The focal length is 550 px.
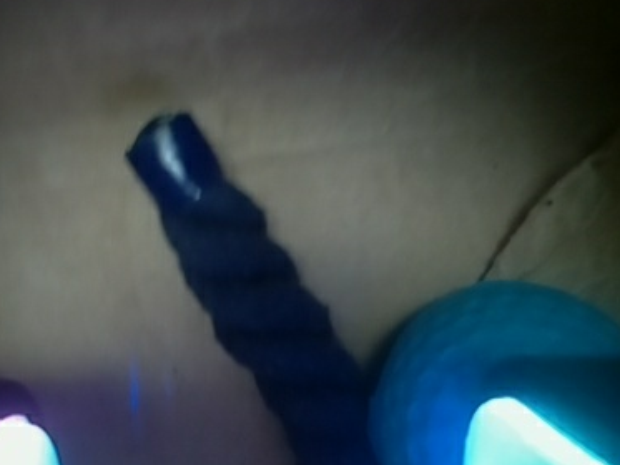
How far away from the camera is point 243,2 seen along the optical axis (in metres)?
0.09

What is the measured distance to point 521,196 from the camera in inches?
3.96

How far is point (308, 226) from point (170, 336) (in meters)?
0.03

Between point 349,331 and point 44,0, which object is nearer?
point 44,0

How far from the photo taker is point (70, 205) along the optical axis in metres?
0.09

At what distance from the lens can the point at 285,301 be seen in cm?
9.3

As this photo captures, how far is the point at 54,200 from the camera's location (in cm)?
9.1

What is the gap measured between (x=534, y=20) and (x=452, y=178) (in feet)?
0.10

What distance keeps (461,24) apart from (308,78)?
0.03 metres

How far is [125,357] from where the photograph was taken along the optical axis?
0.09 m

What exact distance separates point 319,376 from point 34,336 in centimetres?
5.1

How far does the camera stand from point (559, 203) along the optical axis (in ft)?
0.33

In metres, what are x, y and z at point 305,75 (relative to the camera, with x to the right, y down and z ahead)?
(-0.001, -0.026, 0.093)

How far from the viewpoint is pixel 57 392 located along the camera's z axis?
9.2 centimetres

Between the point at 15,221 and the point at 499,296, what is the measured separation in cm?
8.5

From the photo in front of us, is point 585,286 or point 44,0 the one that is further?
point 585,286

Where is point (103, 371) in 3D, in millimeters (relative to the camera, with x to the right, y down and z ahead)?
(-36, 25, 94)

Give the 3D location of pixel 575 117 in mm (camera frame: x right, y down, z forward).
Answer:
(47, -20, 100)

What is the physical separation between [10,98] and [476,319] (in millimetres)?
86

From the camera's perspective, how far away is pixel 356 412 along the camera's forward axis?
94mm
